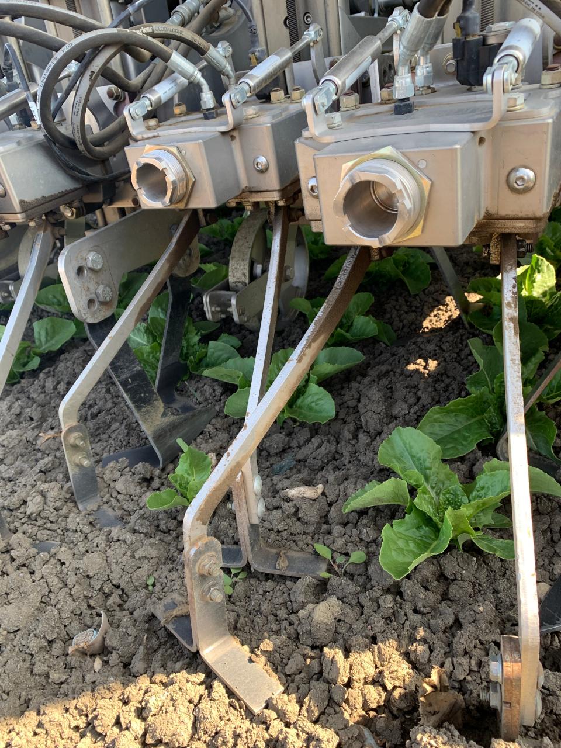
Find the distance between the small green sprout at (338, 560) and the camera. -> about 38.7 inches
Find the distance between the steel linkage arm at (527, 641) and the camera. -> about 30.0 inches
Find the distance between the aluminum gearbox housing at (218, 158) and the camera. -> about 38.3 inches
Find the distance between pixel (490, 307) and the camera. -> about 48.8 inches
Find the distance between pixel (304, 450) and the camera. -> about 45.0 inches
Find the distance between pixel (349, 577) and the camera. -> about 38.1 inches
